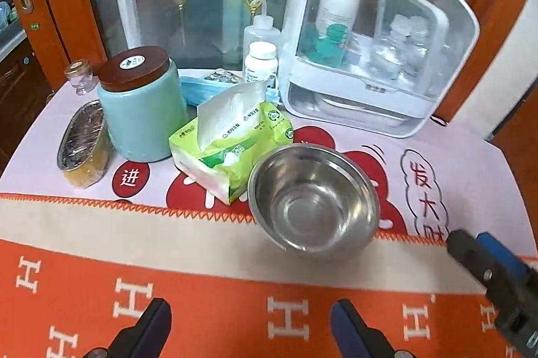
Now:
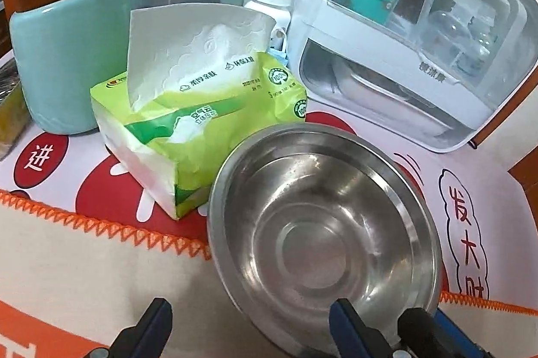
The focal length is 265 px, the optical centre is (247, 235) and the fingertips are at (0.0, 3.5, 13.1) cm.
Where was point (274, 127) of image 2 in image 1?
[275, 149]
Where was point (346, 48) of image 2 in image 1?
[314, 85]
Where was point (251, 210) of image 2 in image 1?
[268, 195]
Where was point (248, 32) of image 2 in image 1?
[252, 93]
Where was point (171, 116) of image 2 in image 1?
[221, 152]
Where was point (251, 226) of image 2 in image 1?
[270, 203]
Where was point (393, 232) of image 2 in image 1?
[348, 196]
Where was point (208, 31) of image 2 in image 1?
[231, 99]
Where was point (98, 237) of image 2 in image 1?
[185, 219]
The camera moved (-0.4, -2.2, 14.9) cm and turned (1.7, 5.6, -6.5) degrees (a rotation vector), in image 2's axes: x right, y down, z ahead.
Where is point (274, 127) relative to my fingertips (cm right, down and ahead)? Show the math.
In image 1: (275, 149)
Lens distortion: small
With the camera's turn undone = (275, 149) rotated by (-1.7, -5.6, 6.5) degrees = (258, 160)
Disparity in y = 160 - 127 = 33 px
Pixels from centre = 160 - 235 = -75 px
Depth = (focal length * move down - pixels from centre * move ahead) / disparity = (265 * (-2.2) - (-75) * 14.9) / 33 = (-583 - (-1117.5)) / 33 = 534.5 / 33 = 16.2 cm
Right of the camera ≈ 1.7 cm
Down from the camera ≈ -7.1 cm
Offset = (right, down, depth) - fingertips = (1.7, -7.1, 16.2) - (0.0, 3.5, 13.1) = (1.7, -10.6, 3.1) cm
Between the fingers? no
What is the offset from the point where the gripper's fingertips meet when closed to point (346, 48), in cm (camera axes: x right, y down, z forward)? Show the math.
In image 1: (314, 85)
Lens distortion: too large to triangulate
Depth ≈ 17.7 cm
Right of the camera ≈ 8.7 cm
Down from the camera ≈ -16.3 cm
Offset = (right, down, depth) - fingertips = (8.7, -16.3, 17.7) - (0.0, 3.5, 13.1) = (8.7, -19.8, 4.6) cm
Between the fingers? no
